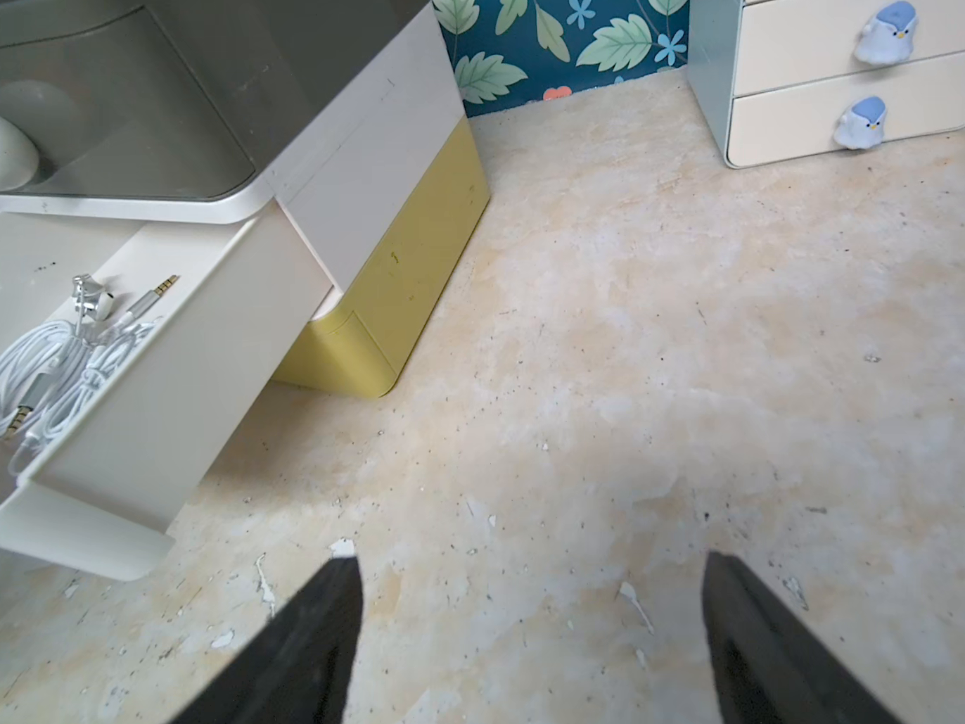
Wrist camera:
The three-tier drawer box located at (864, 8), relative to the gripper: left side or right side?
Right
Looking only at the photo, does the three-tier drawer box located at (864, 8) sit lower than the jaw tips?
No
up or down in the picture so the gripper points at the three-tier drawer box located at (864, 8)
Up
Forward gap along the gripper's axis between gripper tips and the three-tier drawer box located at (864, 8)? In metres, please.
0.272 m
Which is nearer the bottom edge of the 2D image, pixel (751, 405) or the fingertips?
The fingertips
